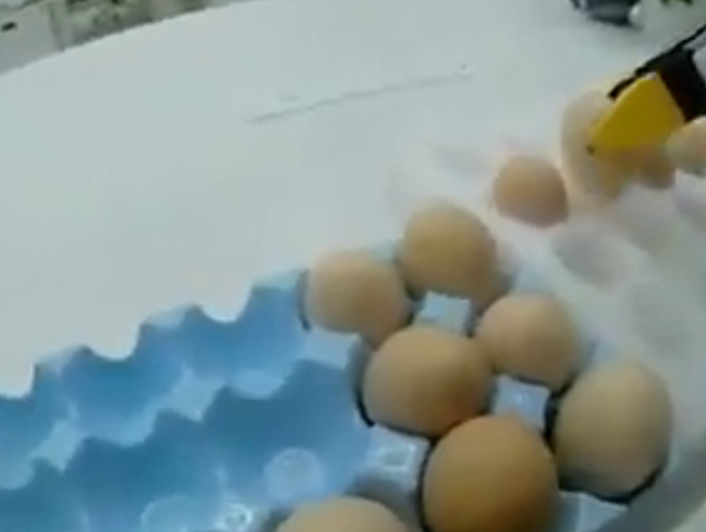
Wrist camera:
The spot at (385, 193) or the spot at (540, 315), which one's closer? the spot at (540, 315)
distance from camera to the spot at (285, 365)? 17.6cm
Estimate depth: the spot at (73, 325). 24.7cm
